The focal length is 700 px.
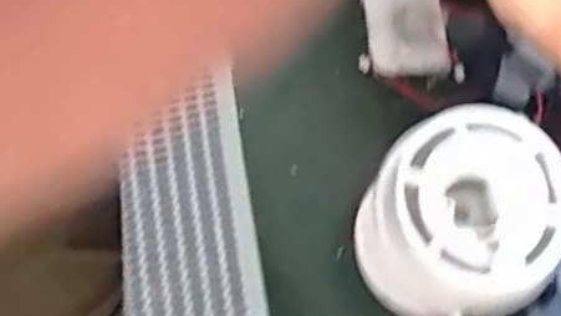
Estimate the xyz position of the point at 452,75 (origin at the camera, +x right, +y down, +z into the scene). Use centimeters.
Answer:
(7.8, -3.8, 31.5)

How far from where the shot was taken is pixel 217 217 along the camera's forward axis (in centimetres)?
29.7

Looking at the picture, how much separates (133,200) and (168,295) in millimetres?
41

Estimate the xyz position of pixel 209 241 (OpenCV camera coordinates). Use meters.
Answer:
(-0.029, 0.034, 0.294)

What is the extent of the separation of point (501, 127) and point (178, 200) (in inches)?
5.50

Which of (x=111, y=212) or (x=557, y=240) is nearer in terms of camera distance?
(x=557, y=240)

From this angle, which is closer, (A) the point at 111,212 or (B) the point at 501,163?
(B) the point at 501,163

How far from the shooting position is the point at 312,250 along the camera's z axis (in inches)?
15.96

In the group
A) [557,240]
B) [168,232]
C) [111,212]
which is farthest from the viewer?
[111,212]

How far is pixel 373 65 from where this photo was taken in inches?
12.38

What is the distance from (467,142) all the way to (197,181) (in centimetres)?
12.4

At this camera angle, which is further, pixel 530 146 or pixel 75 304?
pixel 75 304

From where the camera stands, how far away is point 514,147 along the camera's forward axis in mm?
220

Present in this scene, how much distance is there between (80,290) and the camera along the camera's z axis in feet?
1.228

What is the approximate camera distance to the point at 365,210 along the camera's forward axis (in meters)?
0.289

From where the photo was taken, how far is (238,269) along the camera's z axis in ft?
0.959

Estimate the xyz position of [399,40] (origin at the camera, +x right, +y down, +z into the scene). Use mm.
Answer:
(55, -54, 319)

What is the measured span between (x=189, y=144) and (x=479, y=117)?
13.2 centimetres

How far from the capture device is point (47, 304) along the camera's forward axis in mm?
365

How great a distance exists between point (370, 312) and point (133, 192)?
0.162 metres

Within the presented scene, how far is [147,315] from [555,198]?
0.160 meters

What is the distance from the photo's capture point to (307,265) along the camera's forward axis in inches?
16.00

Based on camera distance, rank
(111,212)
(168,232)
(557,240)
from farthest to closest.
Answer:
(111,212) → (168,232) → (557,240)
